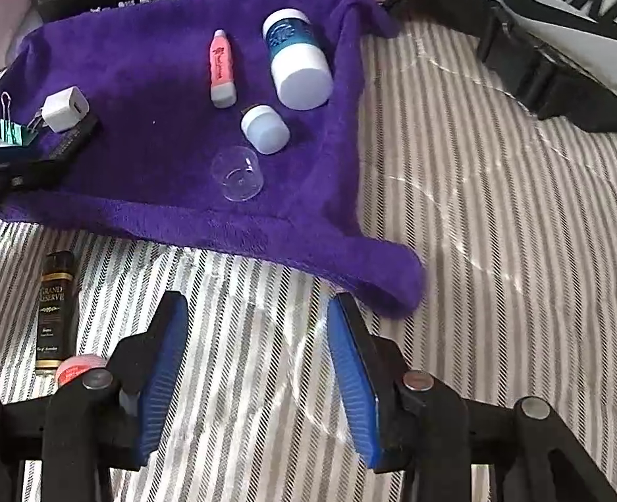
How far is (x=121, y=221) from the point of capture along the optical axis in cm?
19.9

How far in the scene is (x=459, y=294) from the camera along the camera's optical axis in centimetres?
19.6

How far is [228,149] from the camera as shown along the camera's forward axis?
0.245 meters

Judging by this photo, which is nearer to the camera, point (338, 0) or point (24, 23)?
point (338, 0)

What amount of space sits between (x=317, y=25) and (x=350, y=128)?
0.391 ft

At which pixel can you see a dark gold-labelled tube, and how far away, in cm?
[54,305], 20.6 cm

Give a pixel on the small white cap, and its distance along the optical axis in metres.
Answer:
[264, 129], 0.223 metres

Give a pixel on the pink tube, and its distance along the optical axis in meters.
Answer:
(222, 68), 0.263 meters

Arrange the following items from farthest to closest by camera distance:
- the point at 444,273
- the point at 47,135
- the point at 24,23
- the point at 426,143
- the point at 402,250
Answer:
the point at 24,23 → the point at 47,135 → the point at 426,143 → the point at 444,273 → the point at 402,250

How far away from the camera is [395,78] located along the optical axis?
0.263 metres

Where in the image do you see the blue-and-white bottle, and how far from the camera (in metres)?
(295, 58), 0.225 metres

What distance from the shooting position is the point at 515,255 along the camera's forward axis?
20.0cm

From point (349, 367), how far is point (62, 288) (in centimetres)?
19.3

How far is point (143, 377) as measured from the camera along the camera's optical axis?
0.079 m

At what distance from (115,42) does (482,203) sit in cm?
33.8

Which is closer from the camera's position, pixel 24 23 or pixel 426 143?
pixel 426 143

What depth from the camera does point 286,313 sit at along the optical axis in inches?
7.92

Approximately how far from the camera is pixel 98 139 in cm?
26.6

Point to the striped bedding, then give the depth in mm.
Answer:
[546,279], 192 mm

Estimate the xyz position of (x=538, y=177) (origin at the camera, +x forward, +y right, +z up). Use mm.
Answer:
(218, 143, 40)

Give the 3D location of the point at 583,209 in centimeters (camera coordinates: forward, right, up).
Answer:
(20.6, 17.0, 1.9)

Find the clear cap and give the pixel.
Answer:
(238, 174)

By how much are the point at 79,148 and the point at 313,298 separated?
20.5 cm
